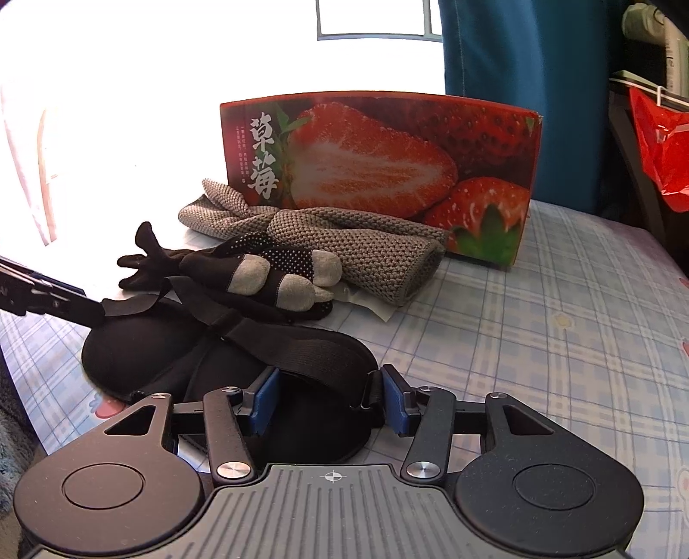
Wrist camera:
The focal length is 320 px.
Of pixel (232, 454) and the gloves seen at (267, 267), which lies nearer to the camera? Comparing pixel (232, 454) with the gloves seen at (267, 267), the nearer to the camera is pixel (232, 454).
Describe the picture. A gripper reaches toward a black padded item with straps on a checked tablecloth, with dark gloves, a grey textured cloth and a strawberry box behind it.
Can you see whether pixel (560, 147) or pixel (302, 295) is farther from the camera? When pixel (560, 147) and pixel (302, 295) are compared by camera distance, the farther is pixel (560, 147).
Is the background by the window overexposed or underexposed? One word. Overexposed
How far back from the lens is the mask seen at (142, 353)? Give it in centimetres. The mask seen at (142, 353) sits 17.6 cm from the camera.
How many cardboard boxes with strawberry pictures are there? There is one box with strawberry pictures.
